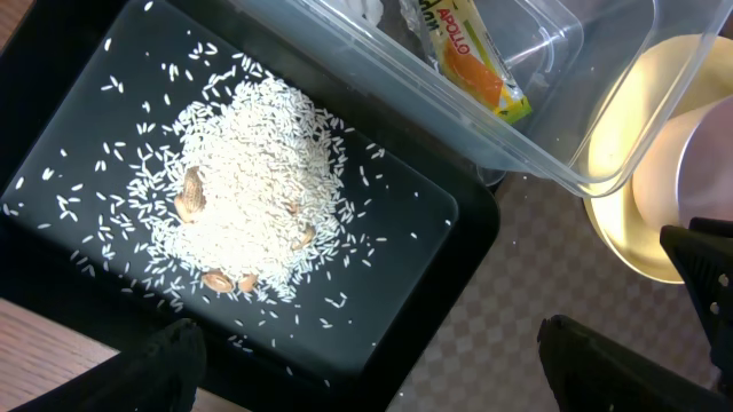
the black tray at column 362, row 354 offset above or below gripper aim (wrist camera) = down 0.140 metres
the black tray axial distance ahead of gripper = 0.122 metres
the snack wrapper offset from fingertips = right 0.059 metres / up 0.061 metres / forward 0.191 metres
